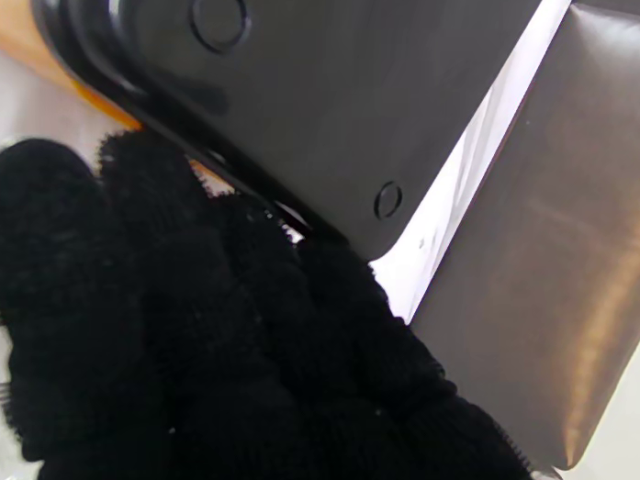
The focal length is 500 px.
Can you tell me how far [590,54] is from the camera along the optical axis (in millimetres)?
438

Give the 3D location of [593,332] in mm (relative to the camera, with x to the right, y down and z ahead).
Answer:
(218, 74, 376)

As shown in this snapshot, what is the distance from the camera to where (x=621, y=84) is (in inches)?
16.35

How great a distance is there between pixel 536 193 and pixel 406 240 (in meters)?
0.14

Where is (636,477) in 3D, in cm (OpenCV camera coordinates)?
(23.0, 17.3, 33.7)

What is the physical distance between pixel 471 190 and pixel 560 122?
0.331 ft

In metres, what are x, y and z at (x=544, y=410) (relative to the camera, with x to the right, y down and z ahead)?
(0.181, 0.138, 0.384)

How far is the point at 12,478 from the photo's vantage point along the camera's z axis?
8.61 inches

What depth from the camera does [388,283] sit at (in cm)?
40.8

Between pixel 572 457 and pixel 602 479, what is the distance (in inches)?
0.97

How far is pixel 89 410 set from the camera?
0.08m

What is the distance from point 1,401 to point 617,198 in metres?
0.42

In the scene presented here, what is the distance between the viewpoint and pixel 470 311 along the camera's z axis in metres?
0.44

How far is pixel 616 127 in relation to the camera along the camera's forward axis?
1.340 feet

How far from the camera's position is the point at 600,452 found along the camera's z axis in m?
0.35

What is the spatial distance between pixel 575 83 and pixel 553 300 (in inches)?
8.01

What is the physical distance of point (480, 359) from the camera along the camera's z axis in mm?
426

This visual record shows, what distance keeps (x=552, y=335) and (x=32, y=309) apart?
1.300ft

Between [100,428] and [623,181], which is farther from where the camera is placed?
[623,181]
